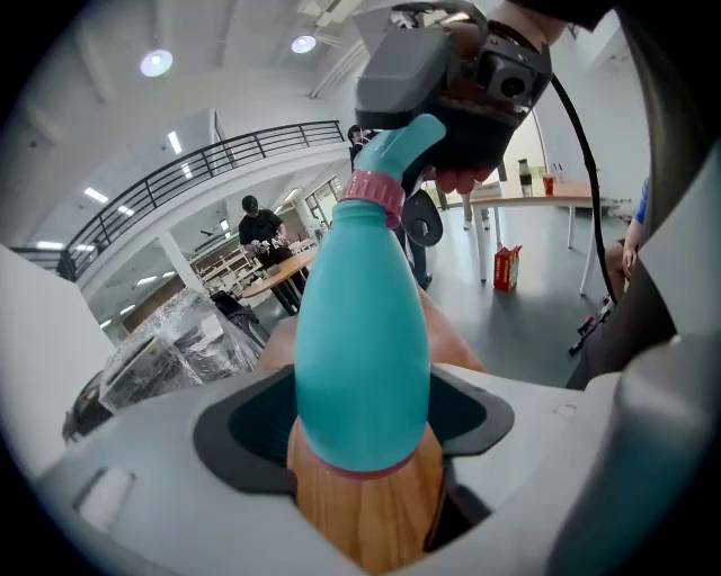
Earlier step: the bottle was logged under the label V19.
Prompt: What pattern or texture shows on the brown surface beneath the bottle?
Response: Wood grain

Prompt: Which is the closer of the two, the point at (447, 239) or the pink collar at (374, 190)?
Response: pink collar at (374, 190)

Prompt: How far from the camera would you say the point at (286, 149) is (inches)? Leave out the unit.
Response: 124.9

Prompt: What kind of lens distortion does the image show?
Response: Fisheye distortion with dark, curved corners

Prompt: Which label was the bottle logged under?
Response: The bottle was logged under the label V19.

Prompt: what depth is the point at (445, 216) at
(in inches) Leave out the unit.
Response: 133.1

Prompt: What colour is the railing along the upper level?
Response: Black

